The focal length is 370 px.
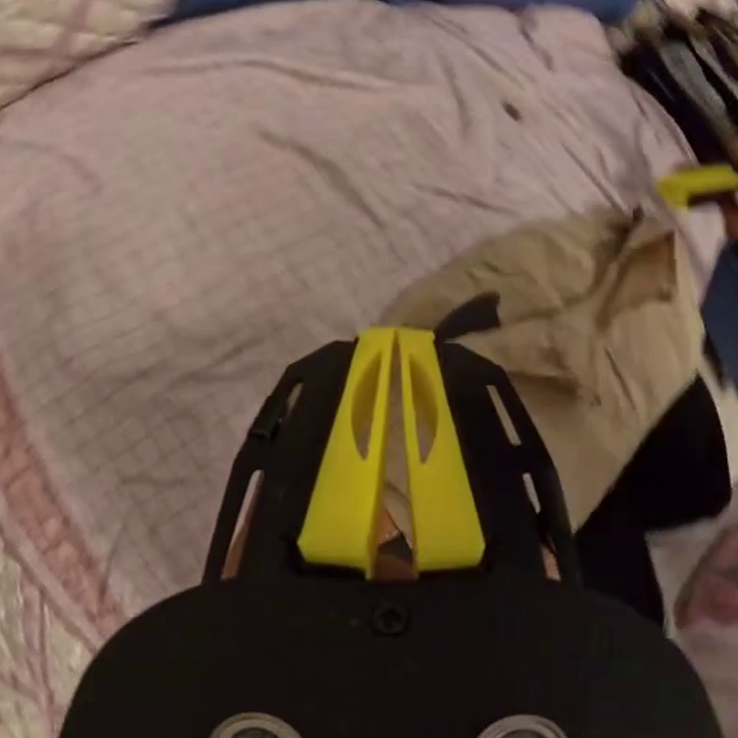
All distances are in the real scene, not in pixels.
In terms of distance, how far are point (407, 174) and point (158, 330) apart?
1.040ft

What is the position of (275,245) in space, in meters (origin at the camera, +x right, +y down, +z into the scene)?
(-0.092, -0.118, 0.340)

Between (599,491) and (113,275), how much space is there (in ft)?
1.901

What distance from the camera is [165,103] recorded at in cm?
32.0

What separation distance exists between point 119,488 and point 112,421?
0.057 meters

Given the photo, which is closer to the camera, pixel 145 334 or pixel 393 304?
pixel 145 334

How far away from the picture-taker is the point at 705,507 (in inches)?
19.28

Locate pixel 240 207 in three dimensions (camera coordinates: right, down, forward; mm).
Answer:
(-132, -159, 336)

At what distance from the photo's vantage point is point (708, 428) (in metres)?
0.462

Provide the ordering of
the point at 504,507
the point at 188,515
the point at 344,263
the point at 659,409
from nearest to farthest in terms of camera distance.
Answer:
1. the point at 504,507
2. the point at 188,515
3. the point at 344,263
4. the point at 659,409

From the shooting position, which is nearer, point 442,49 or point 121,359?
point 121,359

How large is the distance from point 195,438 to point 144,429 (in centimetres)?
4.6

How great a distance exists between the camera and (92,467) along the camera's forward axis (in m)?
0.265

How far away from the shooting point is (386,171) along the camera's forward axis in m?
0.385

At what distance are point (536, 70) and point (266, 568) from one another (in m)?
0.840

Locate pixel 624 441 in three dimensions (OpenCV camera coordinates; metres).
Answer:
(0.329, 0.102, 0.408)

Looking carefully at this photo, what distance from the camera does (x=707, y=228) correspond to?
1.986 ft

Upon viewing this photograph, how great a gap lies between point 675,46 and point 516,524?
1244 mm

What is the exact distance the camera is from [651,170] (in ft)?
1.862

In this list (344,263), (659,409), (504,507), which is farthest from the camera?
(659,409)

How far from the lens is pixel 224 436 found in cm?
29.9

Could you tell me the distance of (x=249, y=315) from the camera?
323 mm

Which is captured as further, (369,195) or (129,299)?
(369,195)
